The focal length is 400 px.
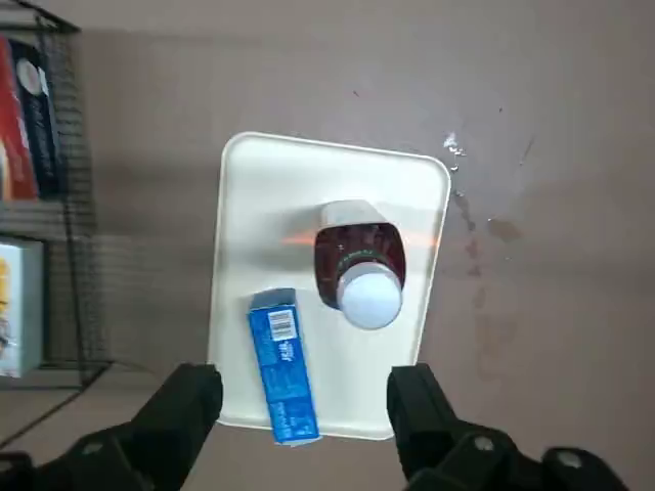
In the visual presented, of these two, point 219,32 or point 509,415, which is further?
point 509,415

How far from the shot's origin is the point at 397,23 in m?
0.429

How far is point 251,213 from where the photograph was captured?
0.471m

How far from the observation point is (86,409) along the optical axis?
52.5cm

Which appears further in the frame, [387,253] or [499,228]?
[499,228]

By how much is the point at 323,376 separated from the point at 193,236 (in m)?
0.245

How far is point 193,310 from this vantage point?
1.633 ft

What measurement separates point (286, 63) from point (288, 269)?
0.236 m

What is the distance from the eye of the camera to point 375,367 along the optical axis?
52.0 centimetres

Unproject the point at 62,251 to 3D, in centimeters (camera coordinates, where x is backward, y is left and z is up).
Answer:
(-47.4, 32.4, -0.2)

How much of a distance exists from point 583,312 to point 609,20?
1.130 feet

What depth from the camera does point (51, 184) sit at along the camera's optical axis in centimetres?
42.4

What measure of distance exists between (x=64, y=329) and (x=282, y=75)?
415 millimetres

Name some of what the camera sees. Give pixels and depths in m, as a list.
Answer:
- flat blue Oreo packet [284, 363]: 0.449 m
- standing tea bottle [359, 267]: 0.248 m
- white tray [413, 179]: 0.466 m

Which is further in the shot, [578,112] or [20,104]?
[578,112]

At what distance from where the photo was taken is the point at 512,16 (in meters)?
0.431

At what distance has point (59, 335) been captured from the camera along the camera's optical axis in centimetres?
49.9

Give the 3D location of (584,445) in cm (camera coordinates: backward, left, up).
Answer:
(-55.8, -36.1, -27.9)
